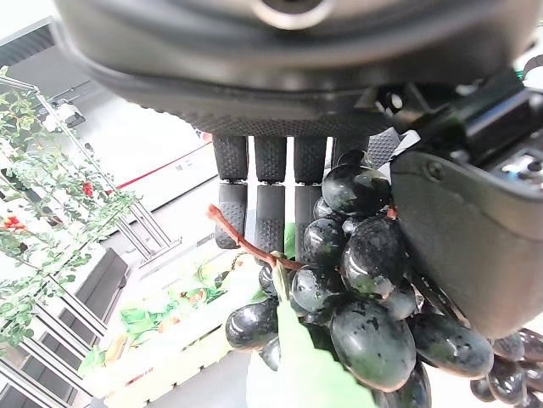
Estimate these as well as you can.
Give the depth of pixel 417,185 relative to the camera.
It's 6.9 cm away.
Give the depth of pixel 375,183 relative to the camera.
It's 9.5 cm away.
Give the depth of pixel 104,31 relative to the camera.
It's 5.1 cm away.
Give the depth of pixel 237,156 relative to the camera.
It's 12.9 cm away.
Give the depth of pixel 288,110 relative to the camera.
It's 6.5 cm away.
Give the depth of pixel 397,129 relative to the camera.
It's 6.9 cm away.
